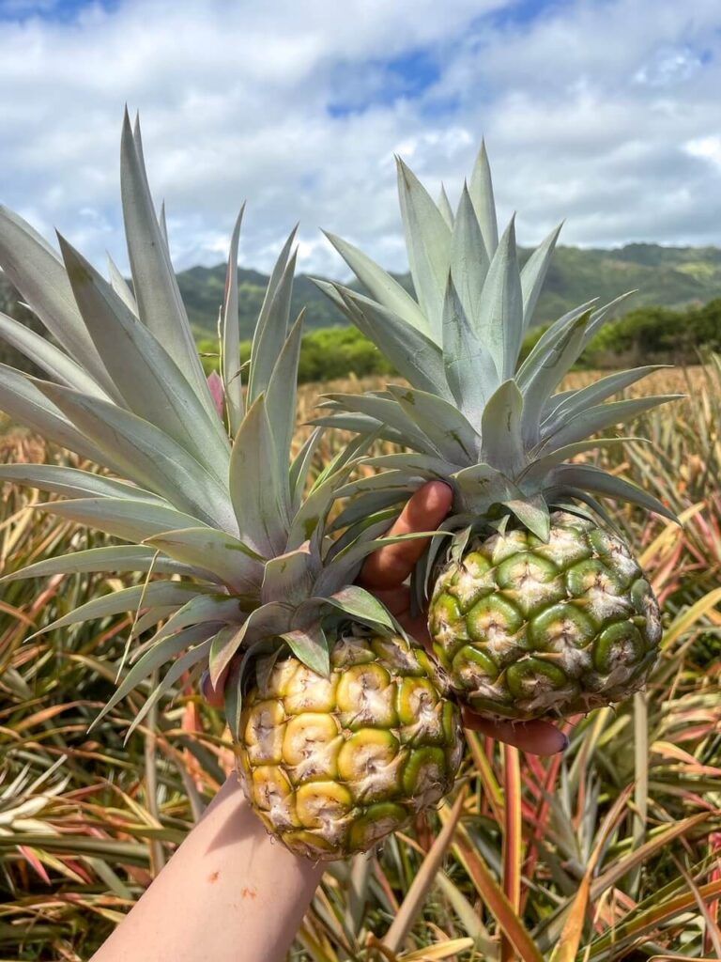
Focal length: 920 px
[request] Give the true size of the green pineapple at pixel (501,463) along its longest axis. Report lengths in centimeters.
[reply] 27.6 centimetres
